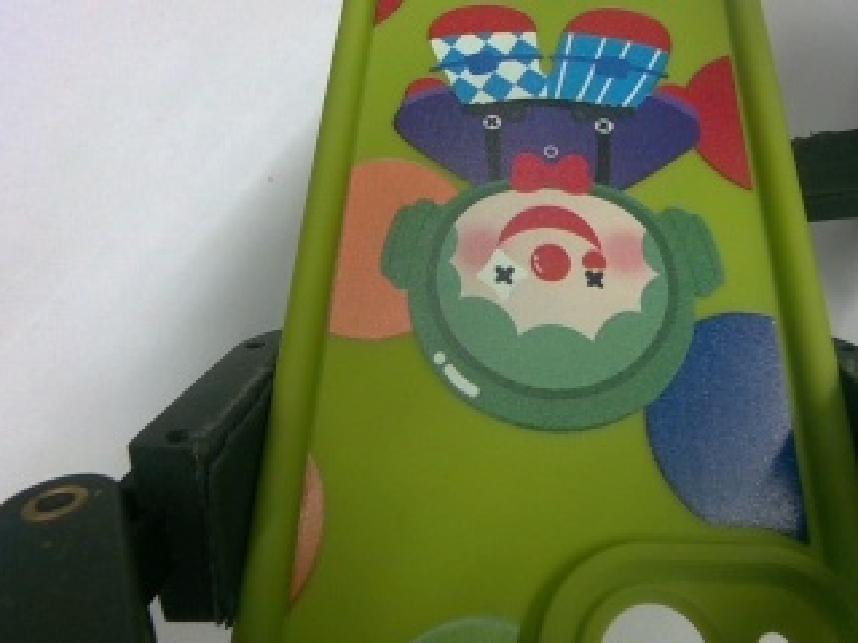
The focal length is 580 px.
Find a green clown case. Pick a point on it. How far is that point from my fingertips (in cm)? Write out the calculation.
Where the fingertips would meet: pixel (541, 354), depth ~ 11.2 cm
Green clown case: pixel (561, 475), depth ~ 6.8 cm
Forward = object depth - fingertip depth = 6.8 - 11.2 = -4.4 cm
Right of the fingertips ~ -0.2 cm
Down from the fingertips ~ 1.2 cm
Straight-line distance = sqrt(forward**2 + right**2 + down**2) = sqrt((-4.4)**2 + (-0.2)**2 + 1.2**2) = 4.6 cm
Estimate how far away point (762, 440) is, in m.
0.069
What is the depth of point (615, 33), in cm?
9.0
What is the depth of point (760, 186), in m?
0.081
